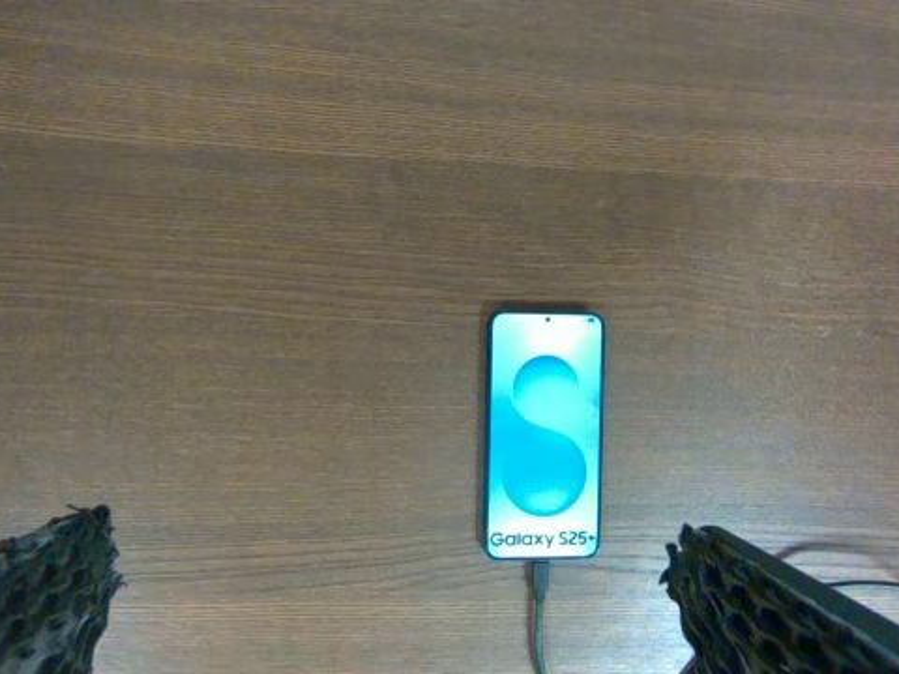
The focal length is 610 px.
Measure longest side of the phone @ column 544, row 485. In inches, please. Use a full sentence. Based on the photo, the length of the phone @ column 544, row 485 is estimated at 6.2 inches.
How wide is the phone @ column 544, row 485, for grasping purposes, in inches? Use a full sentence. The real width of the phone @ column 544, row 485 is roughly 3.0 inches.
